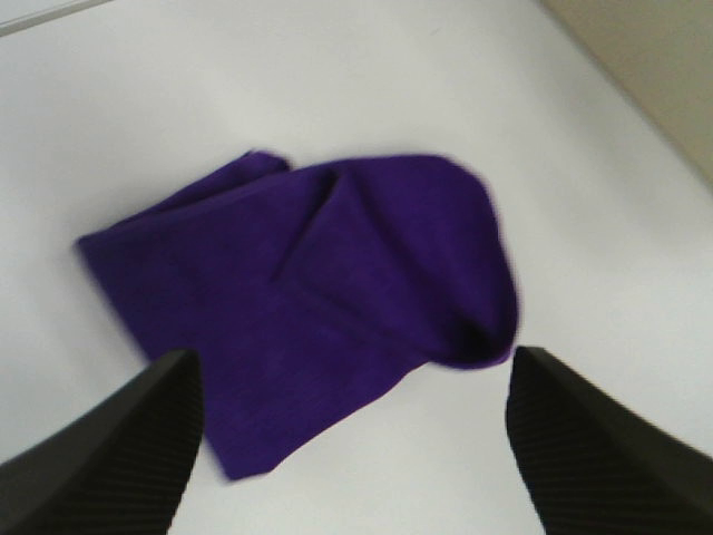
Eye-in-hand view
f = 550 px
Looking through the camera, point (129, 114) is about 0.27 metres away.
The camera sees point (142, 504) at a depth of 0.09 metres.
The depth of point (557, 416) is 0.10 metres.
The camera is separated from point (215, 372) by 0.25 metres.
